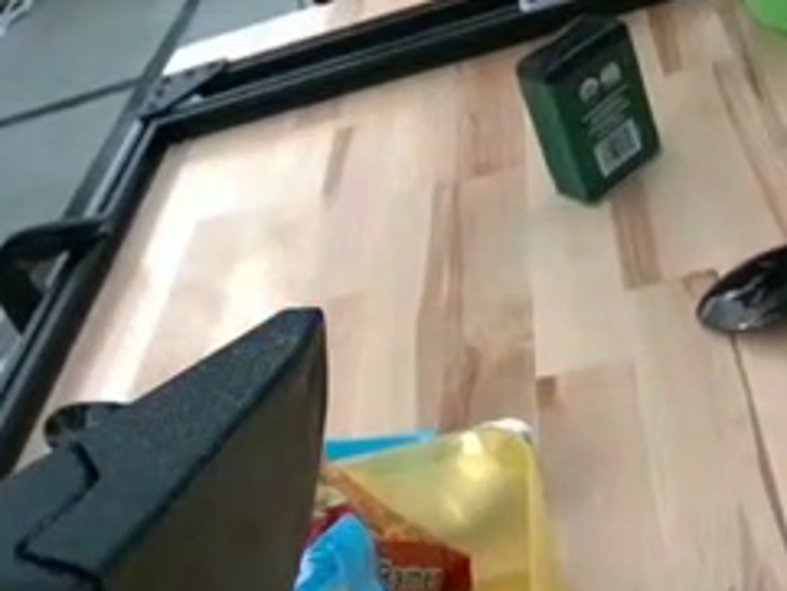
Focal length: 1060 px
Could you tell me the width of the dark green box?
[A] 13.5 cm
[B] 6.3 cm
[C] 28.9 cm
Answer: B
